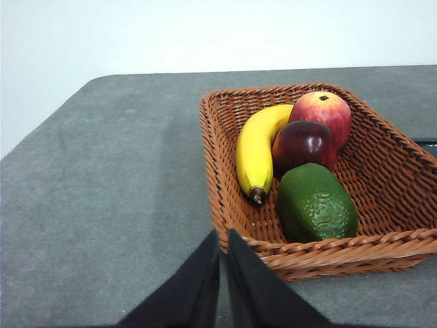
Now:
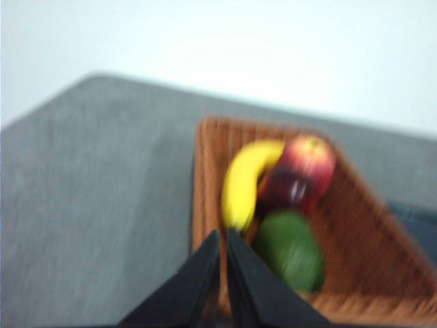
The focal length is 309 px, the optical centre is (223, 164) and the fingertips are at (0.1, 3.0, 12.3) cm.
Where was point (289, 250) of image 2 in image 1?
[313, 199]
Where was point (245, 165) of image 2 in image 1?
[256, 129]
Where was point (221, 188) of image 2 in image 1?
[235, 157]
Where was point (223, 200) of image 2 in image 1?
[238, 168]
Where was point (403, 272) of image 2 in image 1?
out of view
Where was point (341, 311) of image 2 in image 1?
[376, 249]
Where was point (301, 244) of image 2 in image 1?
[326, 191]
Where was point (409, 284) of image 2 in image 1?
out of view
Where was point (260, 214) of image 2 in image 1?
[279, 173]
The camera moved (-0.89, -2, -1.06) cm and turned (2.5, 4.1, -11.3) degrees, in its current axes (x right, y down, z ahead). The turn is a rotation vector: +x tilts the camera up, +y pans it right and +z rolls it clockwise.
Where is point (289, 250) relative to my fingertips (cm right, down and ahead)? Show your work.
Same point in image 1: (313, 199)
Lens distortion: small
Corrected for the turn = (313, 199) rotated by (-2.5, -4.1, 11.3) degrees = (280, 227)
Disparity in y = 227 - 250 = -23 px
Pixels from centre = 227 - 164 = 63 px
Depth = (focal length * move down - pixels from centre * move ahead) / disparity = (309 * (-2) - 63 * (-1.06)) / (-23) = (-618 - (-66.78)) / (-23) = -551.22 / (-23) = 24.0 cm
Right of the camera = (x - centre x) * depth / focal length = (289 - 223) * 24.0 / 309 = 5.1 cm
Down from the camera = (y - centre y) * depth / focal length = (250 - 164) * 24.0 / 309 = 6.7 cm
Offset = (right, down, depth) - fingertips = (5.1, 6.7, 24.0) - (0.1, 3.0, 12.3) = (5.0, 3.7, 11.7) cm
Between the fingers? no
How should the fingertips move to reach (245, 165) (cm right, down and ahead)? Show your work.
Same point in image 1: (256, 129)
Lens distortion: small
Corrected for the turn = (256, 129) rotated by (-2.5, -4.1, 11.3) degrees = (239, 148)
Disparity in y = 148 - 165 = -17 px
Pixels from centre = 148 - 164 = -16 px
Depth = (focal length * move down - pixels from centre * move ahead) / disparity = (309 * (-2) - (-16) * (-1.06)) / (-17) = (-618 - 16.96) / (-17) = -634.96 / (-17) = 37.4 cm
Right of the camera = (x - centre x) * depth / focal length = (245 - 223) * 37.4 / 309 = 2.7 cm
Down from the camera = (y - centre y) * depth / focal length = (165 - 164) * 37.4 / 309 = 0.1 cm
Offset = (right, down, depth) - fingertips = (2.7, 0.1, 37.4) - (0.1, 3.0, 12.3) = (2.6, -2.9, 25.1) cm
Between the fingers? no
